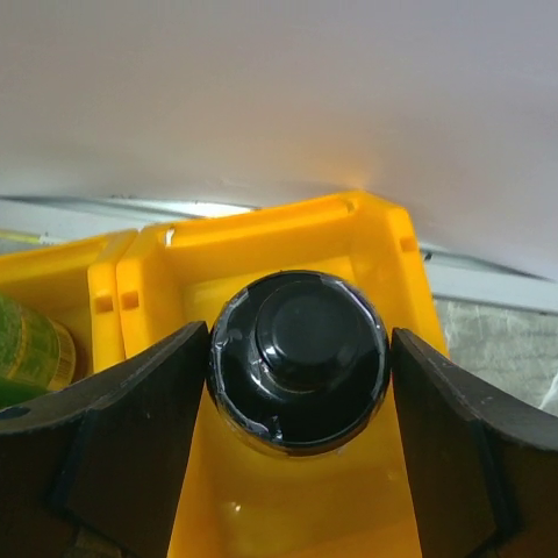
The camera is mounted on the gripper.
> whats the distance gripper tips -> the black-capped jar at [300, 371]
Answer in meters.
~0.032 meters
